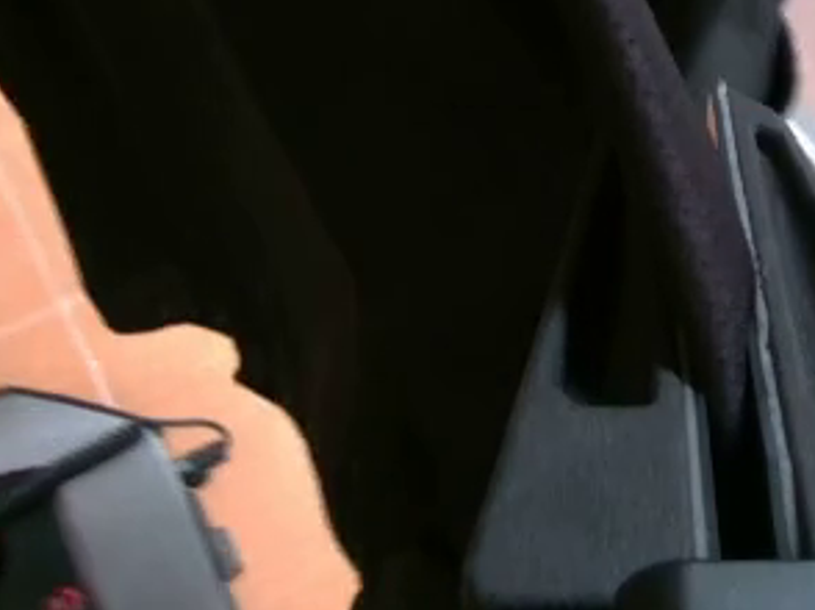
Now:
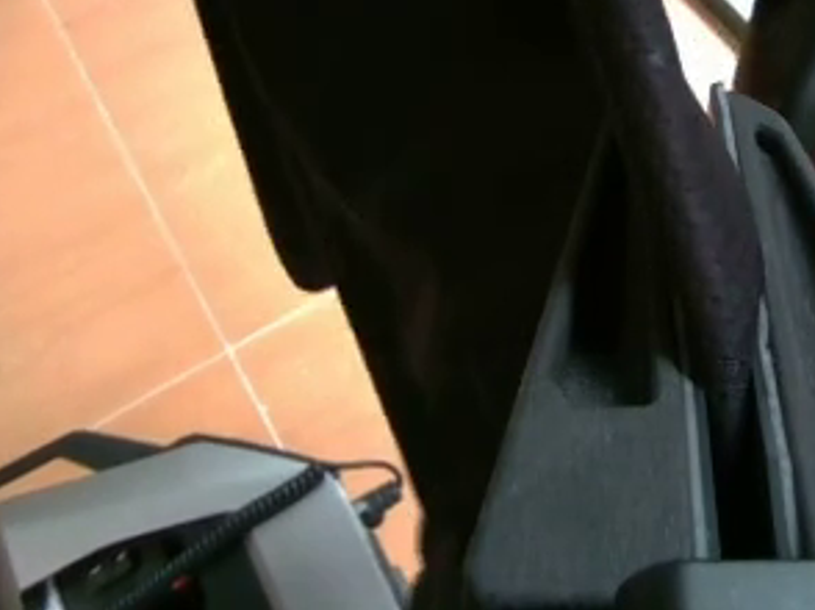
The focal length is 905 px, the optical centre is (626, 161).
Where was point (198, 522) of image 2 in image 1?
[1, 477]
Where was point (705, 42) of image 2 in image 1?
hidden
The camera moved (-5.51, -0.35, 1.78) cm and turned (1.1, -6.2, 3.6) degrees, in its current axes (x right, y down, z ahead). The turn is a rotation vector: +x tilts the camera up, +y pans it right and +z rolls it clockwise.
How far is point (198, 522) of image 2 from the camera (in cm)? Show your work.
Same point in image 1: (1, 477)
Lens distortion: too large to triangulate
Estimated depth ≈ 83.4 cm
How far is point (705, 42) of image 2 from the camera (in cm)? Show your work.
Same point in image 1: hidden, so can't triangulate
Estimated depth ≈ 160.1 cm
